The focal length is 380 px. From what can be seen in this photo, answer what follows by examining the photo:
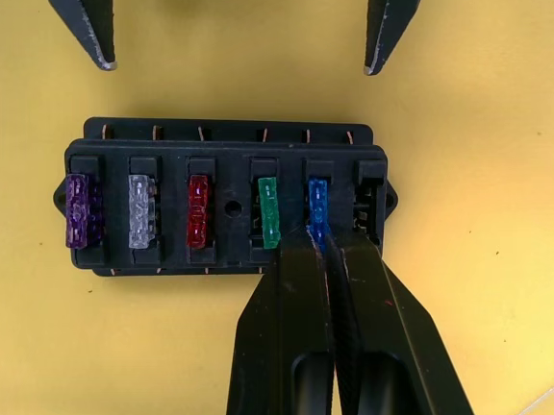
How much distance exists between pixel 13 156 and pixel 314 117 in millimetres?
102

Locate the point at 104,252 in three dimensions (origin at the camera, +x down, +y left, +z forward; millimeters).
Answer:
(12, 48, 103)

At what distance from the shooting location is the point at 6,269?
127 millimetres

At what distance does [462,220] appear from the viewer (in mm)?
134

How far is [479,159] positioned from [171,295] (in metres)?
0.12

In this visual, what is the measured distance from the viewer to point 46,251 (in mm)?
128

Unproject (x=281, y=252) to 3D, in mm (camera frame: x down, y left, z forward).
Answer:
(10, -1, 83)

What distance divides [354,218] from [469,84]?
67 mm

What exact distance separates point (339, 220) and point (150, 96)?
7.5 centimetres

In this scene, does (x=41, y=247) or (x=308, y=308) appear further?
(x=41, y=247)

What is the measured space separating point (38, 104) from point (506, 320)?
7.19 inches

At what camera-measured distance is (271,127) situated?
12.1cm

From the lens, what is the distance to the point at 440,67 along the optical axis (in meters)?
0.13

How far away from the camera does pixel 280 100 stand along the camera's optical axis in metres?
0.13

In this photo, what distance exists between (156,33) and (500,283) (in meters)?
0.15

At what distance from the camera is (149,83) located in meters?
0.12

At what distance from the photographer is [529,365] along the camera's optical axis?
140 millimetres

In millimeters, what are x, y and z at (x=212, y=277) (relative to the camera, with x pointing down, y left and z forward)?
(24, 23, 131)

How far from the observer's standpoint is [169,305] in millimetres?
131

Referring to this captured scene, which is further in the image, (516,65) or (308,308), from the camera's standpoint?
(516,65)

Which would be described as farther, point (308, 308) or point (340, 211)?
point (340, 211)
